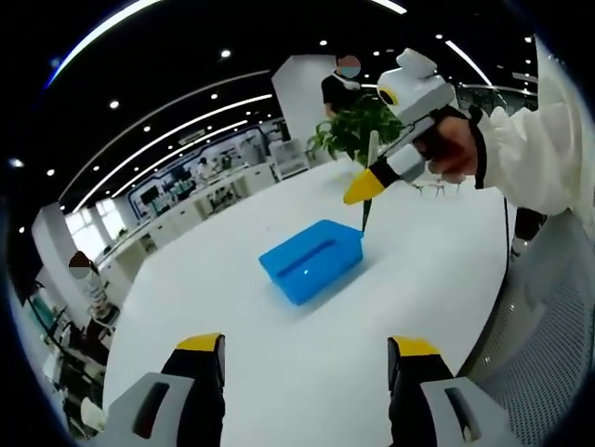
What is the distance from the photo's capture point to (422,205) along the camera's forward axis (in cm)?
45.0

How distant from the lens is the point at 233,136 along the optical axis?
4753mm

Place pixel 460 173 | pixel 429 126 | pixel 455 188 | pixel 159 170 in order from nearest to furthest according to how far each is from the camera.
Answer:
pixel 429 126 < pixel 460 173 < pixel 455 188 < pixel 159 170

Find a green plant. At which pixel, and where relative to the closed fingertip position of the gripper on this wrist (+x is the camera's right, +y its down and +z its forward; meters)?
(358, 130), offset (0.158, -0.426, 0.443)

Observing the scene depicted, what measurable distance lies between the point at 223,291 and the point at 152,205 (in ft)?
18.606

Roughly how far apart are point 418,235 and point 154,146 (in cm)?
624.2

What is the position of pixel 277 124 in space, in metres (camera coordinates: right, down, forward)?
(-0.933, -3.470, 4.976)

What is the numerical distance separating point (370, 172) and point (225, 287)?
381mm

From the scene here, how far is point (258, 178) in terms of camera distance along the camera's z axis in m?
2.573

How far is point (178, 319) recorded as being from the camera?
35.2 centimetres

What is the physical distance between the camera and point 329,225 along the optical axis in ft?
1.361

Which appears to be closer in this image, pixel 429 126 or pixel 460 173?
pixel 429 126

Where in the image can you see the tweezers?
(364, 217)

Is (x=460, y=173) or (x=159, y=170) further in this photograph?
(x=159, y=170)

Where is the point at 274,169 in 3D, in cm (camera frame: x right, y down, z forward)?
(-49.7, -104.4, 266.7)

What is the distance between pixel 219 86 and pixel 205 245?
397.1 centimetres

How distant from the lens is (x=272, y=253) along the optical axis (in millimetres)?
376

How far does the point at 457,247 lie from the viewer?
0.292 metres

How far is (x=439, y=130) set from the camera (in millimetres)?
138
